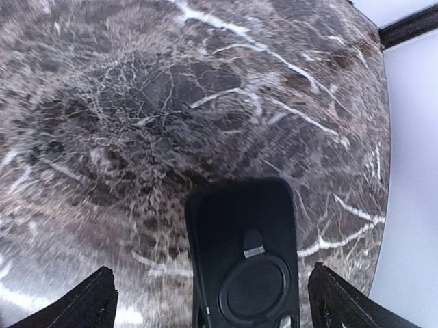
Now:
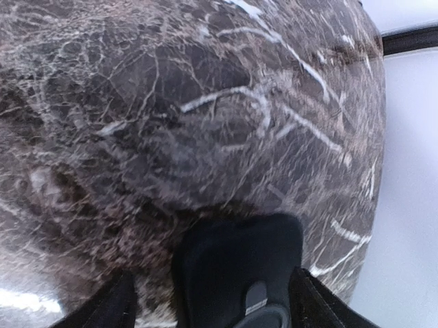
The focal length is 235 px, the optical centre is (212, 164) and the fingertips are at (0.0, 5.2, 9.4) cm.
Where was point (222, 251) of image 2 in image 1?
[223, 200]
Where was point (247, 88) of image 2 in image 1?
[240, 88]
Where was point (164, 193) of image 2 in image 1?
[182, 164]
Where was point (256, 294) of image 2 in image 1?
[253, 240]
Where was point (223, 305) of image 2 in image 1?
[227, 247]
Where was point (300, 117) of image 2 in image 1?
[289, 107]
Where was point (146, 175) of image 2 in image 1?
[169, 151]
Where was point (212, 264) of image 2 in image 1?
[216, 209]
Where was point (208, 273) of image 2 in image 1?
[213, 217]
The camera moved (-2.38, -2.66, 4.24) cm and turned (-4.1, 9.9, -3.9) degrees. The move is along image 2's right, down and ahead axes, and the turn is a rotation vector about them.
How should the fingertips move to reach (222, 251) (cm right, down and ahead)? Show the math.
Match in image 1: (223, 200)
Lens distortion: small
With the camera's turn undone = (223, 200) rotated by (4.1, -9.9, 3.9) degrees = (180, 182)
Shift in y = 182 - 251 = -69 px
Pixels from centre = 182 - 164 = 18 px
Depth = (focal length * move down - pixels from centre * move ahead) / shift = (235 * (-2.66) - 18 * 4.24) / (-69) = (-625.1 - 76.32) / (-69) = -701.42 / (-69) = 10.2 cm
Right of the camera = (x - centre x) * depth / focal length = (222 - 212) * 10.2 / 235 = 0.4 cm
Down from the camera = (y - centre y) * depth / focal length = (251 - 164) * 10.2 / 235 = 3.8 cm
Offset = (right, down, depth) - fingertips = (0.4, 3.8, 10.2) - (0.0, 5.2, 9.4) = (0.4, -1.4, 0.8) cm
Between the fingers? maybe
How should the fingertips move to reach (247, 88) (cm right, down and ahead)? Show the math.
Match in image 1: (240, 88)
Lens distortion: small
With the camera's turn undone = (240, 88) rotated by (4.1, -9.9, 3.9) degrees = (205, 70)
Shift in x = 205 - 247 = -42 px
Pixels from centre = 205 - 212 = -7 px
Depth = (focal length * move right - pixels from centre * move ahead) / shift = (235 * (-2.38) - (-7) * 4.24) / (-42) = (-559.3 - (-29.68)) / (-42) = -529.62 / (-42) = 12.6 cm
Right of the camera ~ 1.9 cm
Down from the camera ~ -4.3 cm
Offset = (right, down, depth) - fingertips = (1.9, -4.3, 12.6) - (0.0, 5.2, 9.4) = (1.9, -9.5, 3.2) cm
Between the fingers? no
